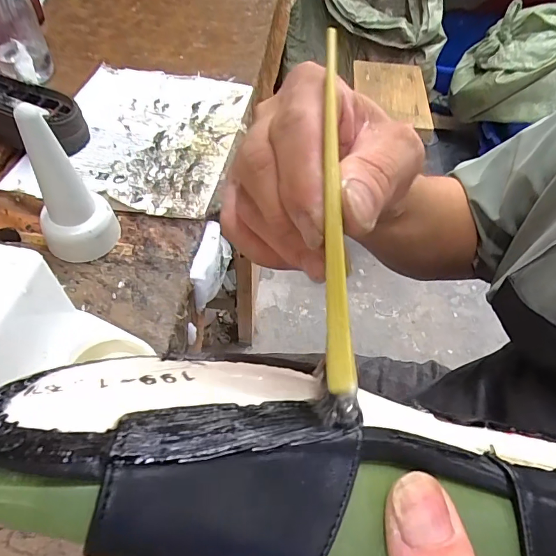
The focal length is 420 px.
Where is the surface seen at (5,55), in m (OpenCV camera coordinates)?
(-0.377, -0.307, 0.582)

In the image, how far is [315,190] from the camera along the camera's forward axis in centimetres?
13.4

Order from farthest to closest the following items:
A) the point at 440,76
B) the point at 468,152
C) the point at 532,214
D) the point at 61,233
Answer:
the point at 468,152
the point at 440,76
the point at 61,233
the point at 532,214

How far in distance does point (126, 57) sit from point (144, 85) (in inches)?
5.23

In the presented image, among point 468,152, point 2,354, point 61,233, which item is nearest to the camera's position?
point 2,354

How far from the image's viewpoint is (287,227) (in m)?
0.148

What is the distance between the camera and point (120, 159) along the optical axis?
517 mm

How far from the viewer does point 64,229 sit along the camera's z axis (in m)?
0.400

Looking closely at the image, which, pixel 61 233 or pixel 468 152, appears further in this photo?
pixel 468 152

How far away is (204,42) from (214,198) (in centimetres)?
39.9

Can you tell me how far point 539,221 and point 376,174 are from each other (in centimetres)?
20.1

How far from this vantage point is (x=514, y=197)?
30.5 centimetres

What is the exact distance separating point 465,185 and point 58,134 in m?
0.455

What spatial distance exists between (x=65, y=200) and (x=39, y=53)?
36.7cm

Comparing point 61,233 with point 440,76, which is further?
point 440,76

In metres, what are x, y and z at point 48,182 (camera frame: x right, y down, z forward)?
(-0.199, -0.083, 0.365)

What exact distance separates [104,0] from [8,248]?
75.4 centimetres

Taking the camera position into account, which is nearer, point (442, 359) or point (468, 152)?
point (442, 359)

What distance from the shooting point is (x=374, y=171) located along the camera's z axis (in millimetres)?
148

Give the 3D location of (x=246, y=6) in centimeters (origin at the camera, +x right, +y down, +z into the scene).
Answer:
(-6.1, -52.9, 82.0)

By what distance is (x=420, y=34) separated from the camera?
1.147 metres

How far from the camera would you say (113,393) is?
0.126m

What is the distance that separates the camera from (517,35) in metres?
1.167
